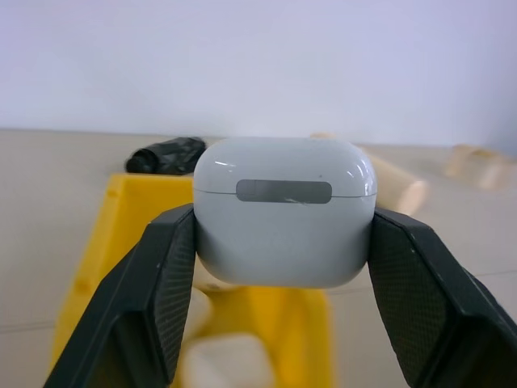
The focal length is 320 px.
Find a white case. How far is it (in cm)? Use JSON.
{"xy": [284, 206], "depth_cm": 8.5}
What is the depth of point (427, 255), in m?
0.065
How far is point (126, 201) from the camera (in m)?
0.230
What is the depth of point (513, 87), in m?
0.800
